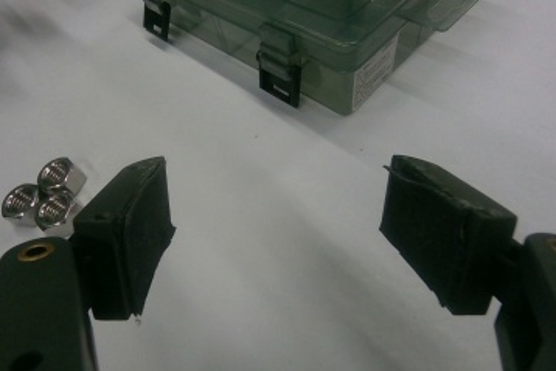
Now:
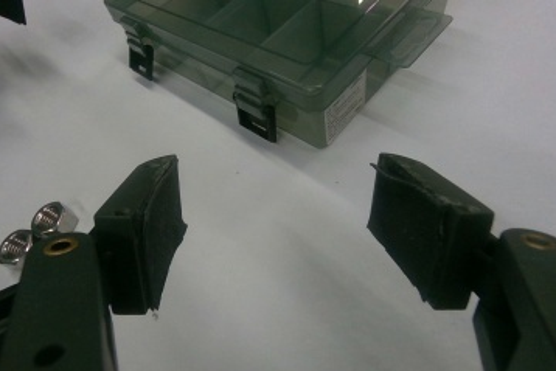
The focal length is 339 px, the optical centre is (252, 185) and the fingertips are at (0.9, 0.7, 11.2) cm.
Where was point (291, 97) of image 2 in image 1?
[322, 55]
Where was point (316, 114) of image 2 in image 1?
[346, 74]
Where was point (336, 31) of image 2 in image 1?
out of view
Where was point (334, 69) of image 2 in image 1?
[371, 26]
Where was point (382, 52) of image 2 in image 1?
[418, 14]
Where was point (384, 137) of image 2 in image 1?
[411, 107]
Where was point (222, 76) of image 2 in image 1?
[244, 38]
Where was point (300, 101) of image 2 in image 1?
[332, 59]
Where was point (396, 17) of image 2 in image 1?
out of view
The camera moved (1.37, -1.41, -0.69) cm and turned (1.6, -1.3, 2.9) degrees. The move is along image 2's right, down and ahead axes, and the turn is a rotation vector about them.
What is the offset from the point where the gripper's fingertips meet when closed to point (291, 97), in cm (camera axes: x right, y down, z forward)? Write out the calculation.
Match in image 1: (322, 55)
Lens distortion: small
Without the rotation = (322, 55) rotated by (-1.6, 1.3, -2.9) degrees = (323, 62)
Parallax in y = 62 - 97 = -35 px
Pixels from centre = 62 - 185 = -123 px
Depth = (focal length × move down - pixels from centre × move ahead) / parallax = (339 × (-1.41) - (-123) × (-0.69)) / (-35) = (-477.99 - 84.87) / (-35) = -562.86 / (-35) = 16.1 cm
Right of the camera = (x - centre x) × depth / focal length = (291 - 252) × 16.1 / 339 = 1.9 cm
Down from the camera = (y - centre y) × depth / focal length = (97 - 185) × 16.1 / 339 = -4.2 cm
From the fingertips = (right, down, depth) - fingertips = (1.9, -4.2, 16.1) - (0.9, 0.7, 11.2) = (1.0, -4.9, 4.9) cm
Is that point where the fingertips would close? no
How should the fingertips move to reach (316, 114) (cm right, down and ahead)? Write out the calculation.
Match in image 1: (346, 74)
Lens distortion: small
Without the rotation = (346, 74) rotated by (-1.6, 1.3, -2.9) degrees = (348, 79)
Parallax in y = 79 - 114 = -35 px
Pixels from centre = 79 - 185 = -106 px
Depth = (focal length × move down - pixels from centre × move ahead) / parallax = (339 × (-1.41) - (-106) × (-0.69)) / (-35) = (-477.99 - 73.14) / (-35) = -551.13 / (-35) = 15.7 cm
Right of the camera = (x - centre x) × depth / focal length = (316 - 252) × 15.7 / 339 = 3.0 cm
Down from the camera = (y - centre y) × depth / focal length = (114 - 185) × 15.7 / 339 = -3.3 cm
From the fingertips = (right, down, depth) - fingertips = (3.0, -3.3, 15.7) - (0.9, 0.7, 11.2) = (2.1, -4.0, 4.5) cm
Is that point where the fingertips would close? no
